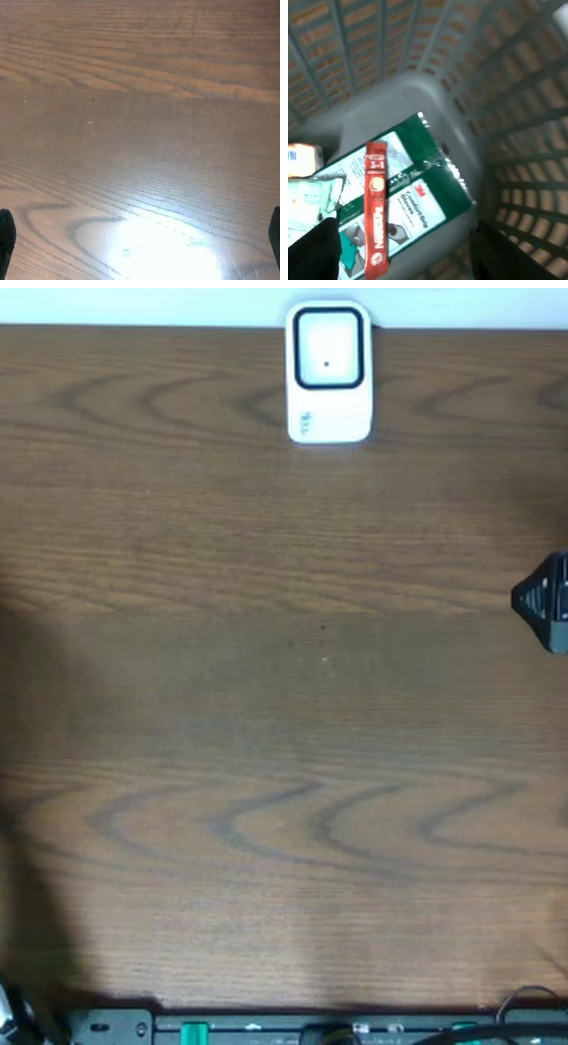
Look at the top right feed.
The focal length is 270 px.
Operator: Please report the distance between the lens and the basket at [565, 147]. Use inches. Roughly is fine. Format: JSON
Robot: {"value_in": 10}
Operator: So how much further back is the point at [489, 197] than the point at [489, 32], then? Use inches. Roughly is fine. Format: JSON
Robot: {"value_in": 5}
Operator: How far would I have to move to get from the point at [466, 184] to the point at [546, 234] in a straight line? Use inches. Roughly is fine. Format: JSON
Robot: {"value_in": 4}
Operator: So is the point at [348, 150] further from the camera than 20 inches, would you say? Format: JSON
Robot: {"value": false}
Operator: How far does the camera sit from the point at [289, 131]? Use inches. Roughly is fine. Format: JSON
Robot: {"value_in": 12}
